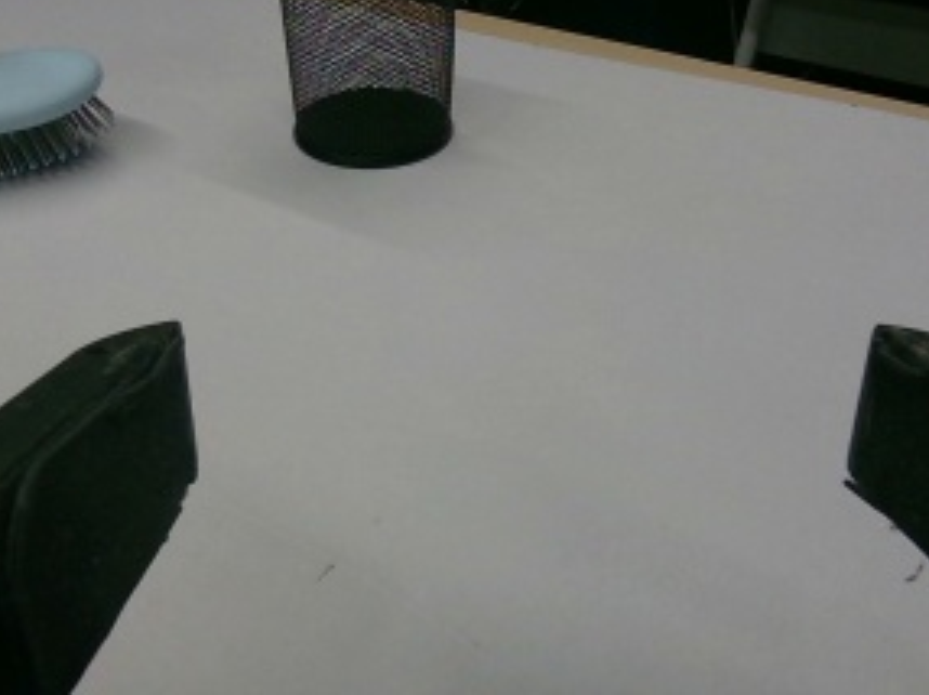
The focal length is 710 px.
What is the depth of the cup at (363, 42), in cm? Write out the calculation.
Real size ~ 7.6 cm
Edge pixels: (287, 42), (453, 42)
Apparent size = 453 - 287 = 166 px
Depth = focal length * real size / apparent size = 710 * 7.6 / 166 = 32.5 cm
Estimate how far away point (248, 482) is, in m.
0.202
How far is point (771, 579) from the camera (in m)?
0.181
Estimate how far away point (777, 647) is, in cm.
16.8
